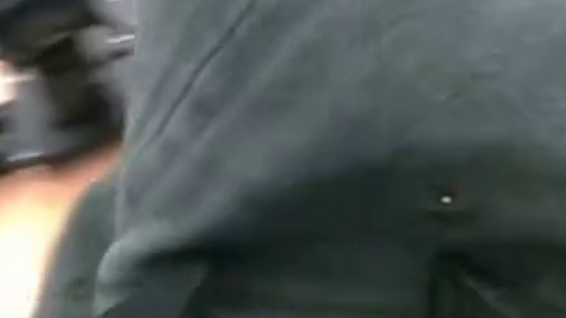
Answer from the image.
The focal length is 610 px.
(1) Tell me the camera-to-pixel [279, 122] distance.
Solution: The z-distance from the camera to pixel [279, 122] is 0.096 m.
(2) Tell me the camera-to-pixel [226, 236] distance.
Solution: The z-distance from the camera to pixel [226, 236] is 0.102 m.
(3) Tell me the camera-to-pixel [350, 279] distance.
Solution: The z-distance from the camera to pixel [350, 279] is 0.105 m.
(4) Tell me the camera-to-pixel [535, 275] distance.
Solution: The z-distance from the camera to pixel [535, 275] is 0.101 m.
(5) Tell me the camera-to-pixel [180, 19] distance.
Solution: The z-distance from the camera to pixel [180, 19] is 0.105 m.
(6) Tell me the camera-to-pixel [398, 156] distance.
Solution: The z-distance from the camera to pixel [398, 156] is 0.092 m.
